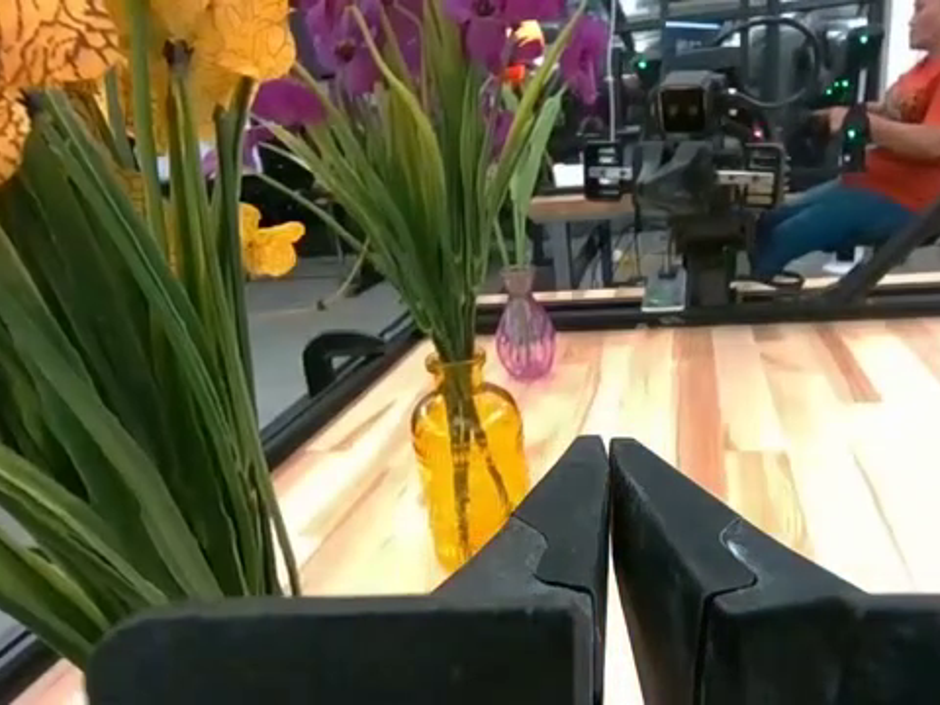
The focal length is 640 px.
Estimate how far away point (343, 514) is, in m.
0.45
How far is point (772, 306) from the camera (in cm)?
73.3
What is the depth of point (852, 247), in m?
2.45
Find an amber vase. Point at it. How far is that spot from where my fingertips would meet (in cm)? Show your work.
Where the fingertips would meet: pixel (605, 469), depth ≈ 11.0 cm
Amber vase: pixel (469, 420), depth ≈ 35.1 cm
Ahead = object depth - fingertip depth = 35.1 - 11.0 = 24.1 cm
Right of the fingertips ≈ -5.3 cm
Down from the fingertips ≈ 1.5 cm
Straight-line distance = sqrt(ahead^2 + right^2 + down^2) = sqrt(24.1^2 + (-5.3)^2 + 1.5^2) = 24.7 cm
